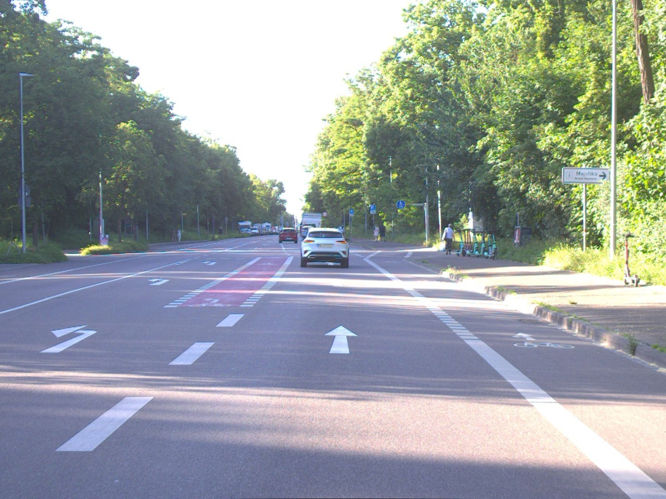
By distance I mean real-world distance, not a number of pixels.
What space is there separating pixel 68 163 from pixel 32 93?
3.59 m

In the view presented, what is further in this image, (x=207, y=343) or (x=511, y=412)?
(x=207, y=343)

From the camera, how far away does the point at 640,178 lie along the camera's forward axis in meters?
35.8

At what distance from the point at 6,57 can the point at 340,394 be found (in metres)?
60.9

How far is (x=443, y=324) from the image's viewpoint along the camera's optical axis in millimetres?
22871

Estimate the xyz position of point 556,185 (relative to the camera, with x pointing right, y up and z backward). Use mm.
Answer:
(8042, 2295, -51345)

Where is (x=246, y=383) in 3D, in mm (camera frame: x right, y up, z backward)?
(-841, -1292, -13820)

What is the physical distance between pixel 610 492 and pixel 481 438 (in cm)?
224

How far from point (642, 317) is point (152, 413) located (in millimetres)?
13031

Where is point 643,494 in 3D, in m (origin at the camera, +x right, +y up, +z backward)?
(1.82, -1.42, -8.33)

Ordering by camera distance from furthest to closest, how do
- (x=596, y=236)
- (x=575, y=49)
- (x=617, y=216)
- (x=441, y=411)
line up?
1. (x=575, y=49)
2. (x=596, y=236)
3. (x=617, y=216)
4. (x=441, y=411)

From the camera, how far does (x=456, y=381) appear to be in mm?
14361

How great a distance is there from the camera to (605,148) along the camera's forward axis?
156 feet

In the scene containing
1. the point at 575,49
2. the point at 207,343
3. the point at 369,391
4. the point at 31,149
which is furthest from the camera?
the point at 31,149

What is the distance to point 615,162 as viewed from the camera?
48.1m

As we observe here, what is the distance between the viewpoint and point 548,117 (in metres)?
54.5

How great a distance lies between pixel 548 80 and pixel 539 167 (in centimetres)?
437

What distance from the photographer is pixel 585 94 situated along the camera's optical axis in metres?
54.9

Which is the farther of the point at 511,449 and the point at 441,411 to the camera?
the point at 441,411

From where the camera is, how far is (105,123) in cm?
6827

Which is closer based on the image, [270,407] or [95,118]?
[270,407]

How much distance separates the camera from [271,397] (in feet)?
41.8

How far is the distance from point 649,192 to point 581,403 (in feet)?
79.1
